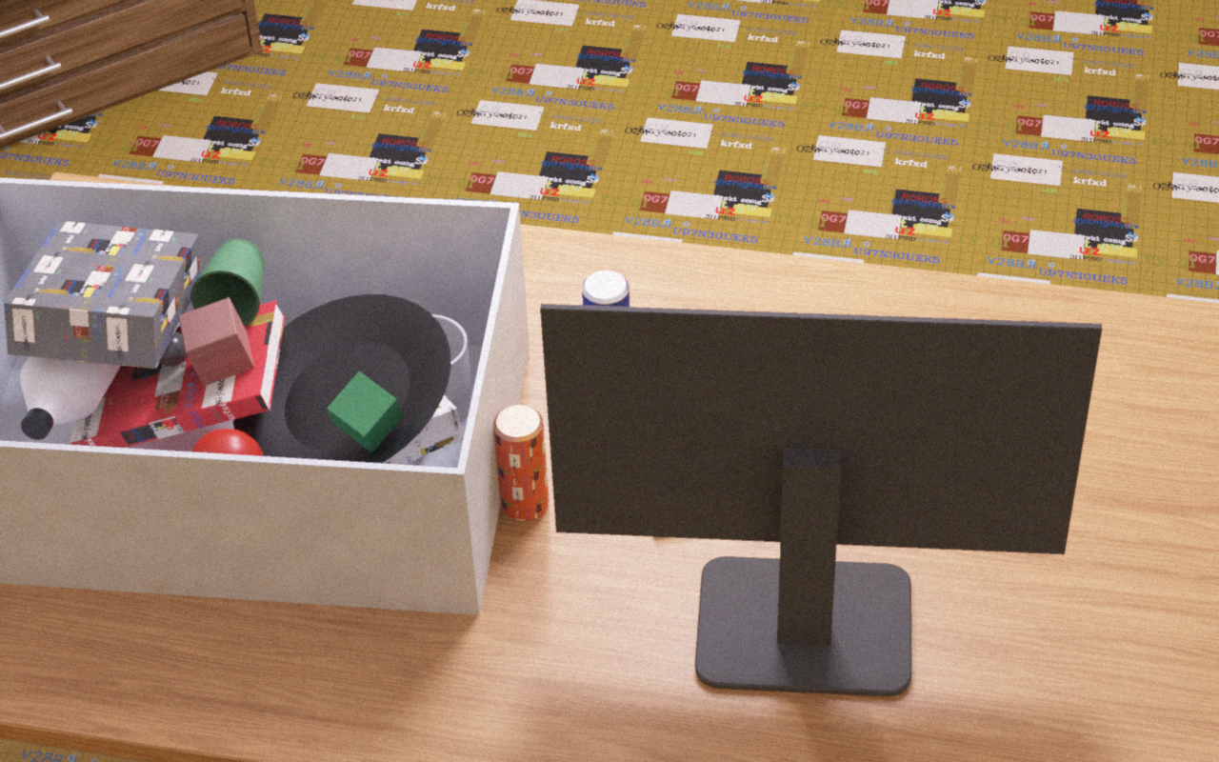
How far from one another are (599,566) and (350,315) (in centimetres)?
39.1

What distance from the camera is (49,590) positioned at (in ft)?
8.228

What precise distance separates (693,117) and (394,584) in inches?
67.72

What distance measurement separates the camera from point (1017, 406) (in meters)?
2.176

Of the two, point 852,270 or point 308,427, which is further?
point 852,270

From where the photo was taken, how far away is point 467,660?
242.5 centimetres

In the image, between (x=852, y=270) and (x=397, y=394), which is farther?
(x=852, y=270)

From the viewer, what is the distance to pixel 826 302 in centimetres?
277.9

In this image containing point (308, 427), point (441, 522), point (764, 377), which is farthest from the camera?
point (308, 427)

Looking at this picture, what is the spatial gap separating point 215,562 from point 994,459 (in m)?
0.812

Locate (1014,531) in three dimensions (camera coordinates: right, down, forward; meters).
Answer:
(0.395, 0.146, 2.300)

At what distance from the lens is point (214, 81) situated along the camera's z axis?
410.1 cm

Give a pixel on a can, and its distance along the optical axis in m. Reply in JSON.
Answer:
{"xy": [521, 463], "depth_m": 2.483}

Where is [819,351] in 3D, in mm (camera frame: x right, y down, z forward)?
(191, -26, 2147)

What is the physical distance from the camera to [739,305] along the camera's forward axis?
9.119 feet

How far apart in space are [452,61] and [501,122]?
0.192 m

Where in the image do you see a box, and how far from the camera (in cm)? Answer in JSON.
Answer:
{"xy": [102, 294], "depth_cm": 246.0}

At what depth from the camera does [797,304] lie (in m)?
2.778

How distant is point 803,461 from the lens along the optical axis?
7.303 ft
